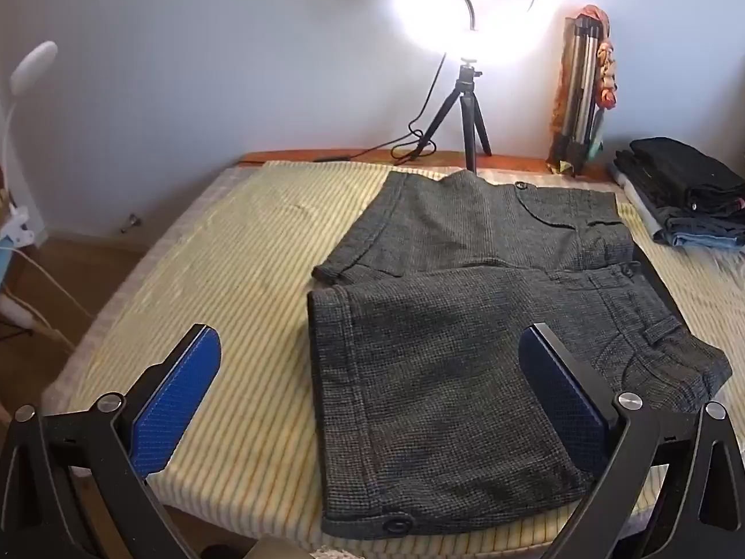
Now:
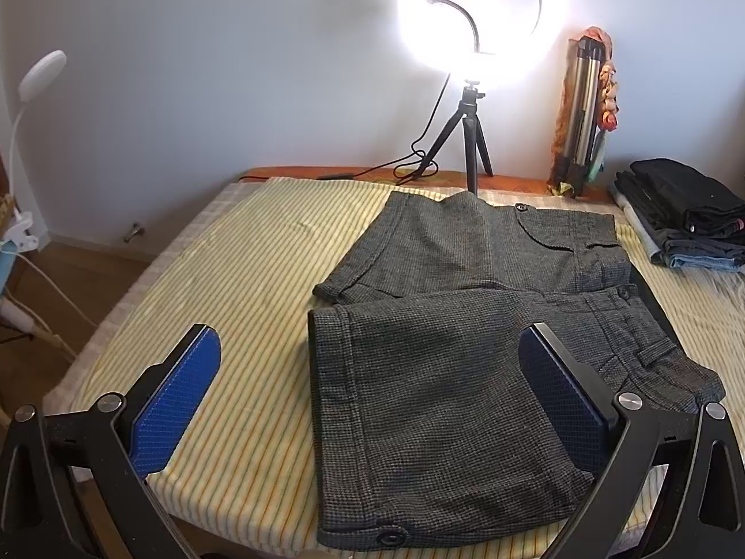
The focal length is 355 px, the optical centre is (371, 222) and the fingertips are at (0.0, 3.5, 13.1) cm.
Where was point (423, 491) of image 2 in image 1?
[429, 476]
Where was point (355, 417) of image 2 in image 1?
[357, 400]
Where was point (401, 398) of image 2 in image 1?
[404, 379]
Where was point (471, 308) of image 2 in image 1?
[474, 286]
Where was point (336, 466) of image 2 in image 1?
[339, 451]
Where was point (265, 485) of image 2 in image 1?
[267, 474]
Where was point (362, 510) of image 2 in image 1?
[367, 496]
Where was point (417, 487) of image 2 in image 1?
[423, 472]
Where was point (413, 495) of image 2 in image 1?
[419, 480]
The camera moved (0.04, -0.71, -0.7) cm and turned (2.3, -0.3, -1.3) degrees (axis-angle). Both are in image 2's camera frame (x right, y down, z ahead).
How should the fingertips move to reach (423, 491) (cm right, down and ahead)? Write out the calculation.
Same point in image 1: (429, 476)
Lens distortion: too large to triangulate
Depth ≈ 19.2 cm
Right of the camera ≈ 3.6 cm
Down from the camera ≈ 18.6 cm
From the fingertips = (right, down, depth) - fingertips = (3.6, 18.6, 19.2) - (0.0, 3.5, 13.1) = (3.6, 15.1, 6.1) cm
Would closing now pinch that exact spot? no
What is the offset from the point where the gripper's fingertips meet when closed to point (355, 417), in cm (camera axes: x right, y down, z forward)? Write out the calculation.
Same point in image 1: (357, 400)
Lens distortion: too large to triangulate
Depth ≈ 24.6 cm
Right of the camera ≈ -1.2 cm
Down from the camera ≈ 15.1 cm
From the fingertips = (right, down, depth) - fingertips = (-1.2, 15.1, 24.6) - (0.0, 3.5, 13.1) = (-1.2, 11.6, 11.5) cm
Would closing now pinch that exact spot? no
